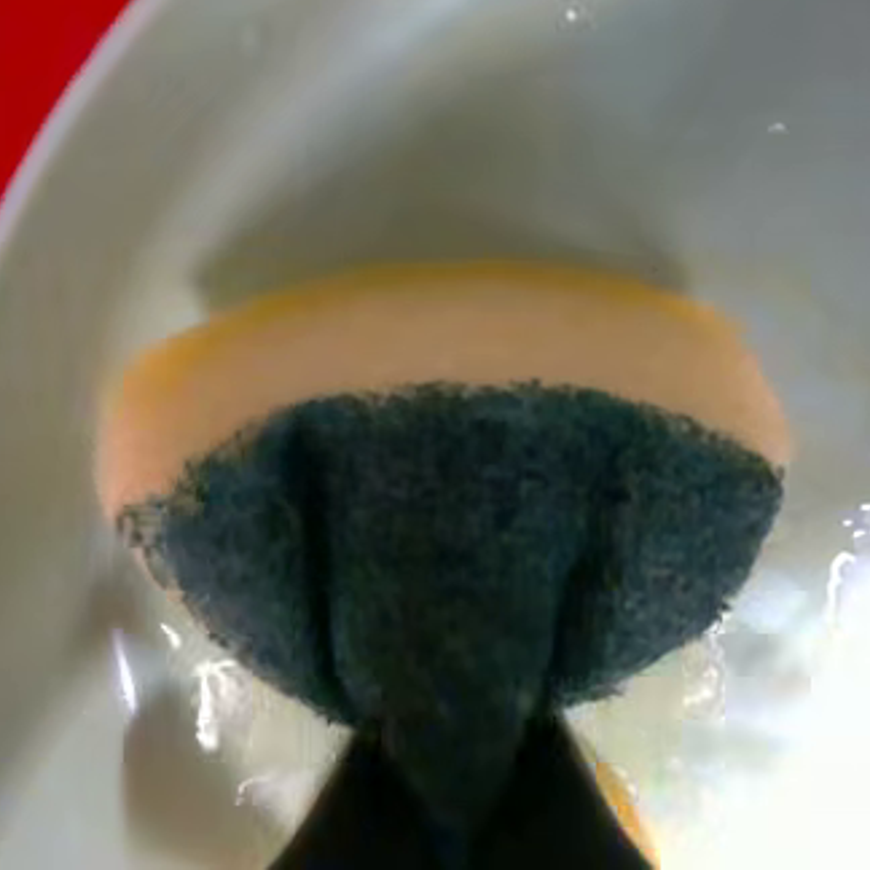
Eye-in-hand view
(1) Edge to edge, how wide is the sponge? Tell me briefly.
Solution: Close to 5.3 centimeters.
